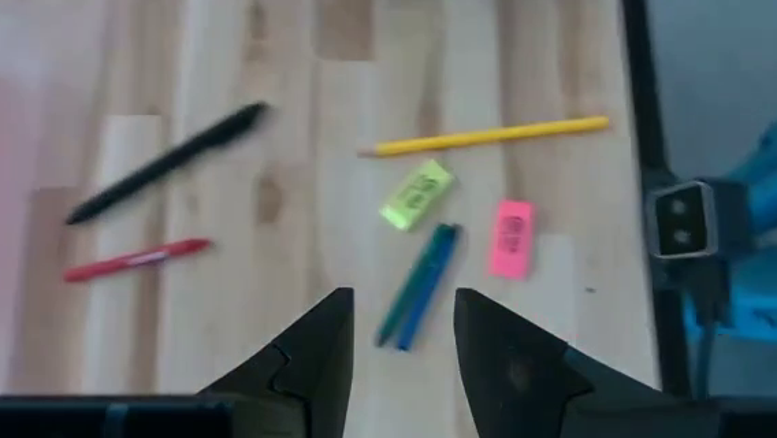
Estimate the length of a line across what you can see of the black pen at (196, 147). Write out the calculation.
Real size ≈ 14.6 cm
Edge pixels: (67, 223), (268, 106)
Size in the image = √((268 − 67)² + (223 − 106)²) = 233 px
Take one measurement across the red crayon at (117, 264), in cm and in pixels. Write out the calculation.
Real size ≈ 9.1 cm
Edge pixels: (64, 278), (210, 241)
Size in the image = √((210 − 64)² + (278 − 241)²) = 151 px
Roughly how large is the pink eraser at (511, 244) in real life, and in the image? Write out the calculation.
Real size ≈ 4.9 cm
Edge pixels: (508, 276), (516, 202)
Size in the image = √((516 − 508)² + (276 − 202)²) = 74 px
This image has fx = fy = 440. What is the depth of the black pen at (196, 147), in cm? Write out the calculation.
Distance from the camera = focal length × real size / size in the image = 440 × 14.6 / 233 = 27.6 cm
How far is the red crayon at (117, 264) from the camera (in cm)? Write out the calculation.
Distance from the camera = focal length × real size / size in the image = 440 × 9.1 / 151 = 26.5 cm
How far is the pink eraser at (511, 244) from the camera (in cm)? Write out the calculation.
Distance from the camera = focal length × real size / size in the image = 440 × 4.9 / 74 = 29.1 cm
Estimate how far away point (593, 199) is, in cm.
29.4
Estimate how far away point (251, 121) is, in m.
0.29
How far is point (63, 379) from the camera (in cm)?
26.0
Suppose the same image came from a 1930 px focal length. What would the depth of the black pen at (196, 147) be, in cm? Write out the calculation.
Distance from the camera = focal length × real size / size in the image = 1930 × 14.6 / 233 = 120.9 cm
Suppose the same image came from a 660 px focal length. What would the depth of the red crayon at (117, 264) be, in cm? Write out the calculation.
Distance from the camera = focal length × real size / size in the image = 660 × 9.1 / 151 = 39.8 cm
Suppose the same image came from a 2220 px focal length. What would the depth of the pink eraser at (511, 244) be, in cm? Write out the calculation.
Distance from the camera = focal length × real size / size in the image = 2220 × 4.9 / 74 = 147.0 cm
